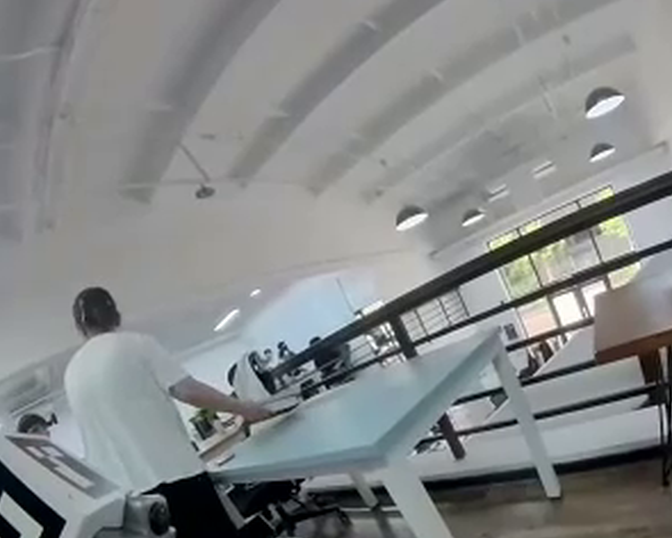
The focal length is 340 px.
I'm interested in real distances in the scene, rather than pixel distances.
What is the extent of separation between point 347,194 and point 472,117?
247.5 cm

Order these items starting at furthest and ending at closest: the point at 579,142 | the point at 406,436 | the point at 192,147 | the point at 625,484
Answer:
1. the point at 579,142
2. the point at 192,147
3. the point at 625,484
4. the point at 406,436

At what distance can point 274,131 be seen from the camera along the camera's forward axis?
453.5 centimetres

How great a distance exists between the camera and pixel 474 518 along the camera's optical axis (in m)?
1.121

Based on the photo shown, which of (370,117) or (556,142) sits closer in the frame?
(370,117)

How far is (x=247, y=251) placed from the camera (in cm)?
518.2

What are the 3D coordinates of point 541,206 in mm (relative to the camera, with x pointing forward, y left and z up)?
(6236, -3881, 1446)

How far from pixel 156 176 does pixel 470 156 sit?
5.022 m

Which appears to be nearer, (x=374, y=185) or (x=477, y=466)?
(x=477, y=466)

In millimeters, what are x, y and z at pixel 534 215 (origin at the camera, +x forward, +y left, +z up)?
(6232, -3736, 1243)

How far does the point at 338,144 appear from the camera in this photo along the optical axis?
522.5 cm

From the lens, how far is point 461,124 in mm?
5405

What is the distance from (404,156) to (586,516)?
227.42 inches

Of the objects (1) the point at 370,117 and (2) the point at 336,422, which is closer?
(2) the point at 336,422

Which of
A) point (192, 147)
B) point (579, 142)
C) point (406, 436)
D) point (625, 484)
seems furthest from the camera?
point (579, 142)

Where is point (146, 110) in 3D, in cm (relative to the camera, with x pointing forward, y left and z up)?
(329.3, 178.6, 155.5)

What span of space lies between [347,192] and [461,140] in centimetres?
212.6

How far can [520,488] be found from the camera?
114.4 centimetres

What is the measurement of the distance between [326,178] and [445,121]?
6.663ft

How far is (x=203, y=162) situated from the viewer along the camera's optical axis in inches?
176.72

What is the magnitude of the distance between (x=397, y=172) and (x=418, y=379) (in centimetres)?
575.0

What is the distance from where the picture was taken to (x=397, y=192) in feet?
22.493

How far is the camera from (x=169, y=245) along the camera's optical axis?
15.049 feet
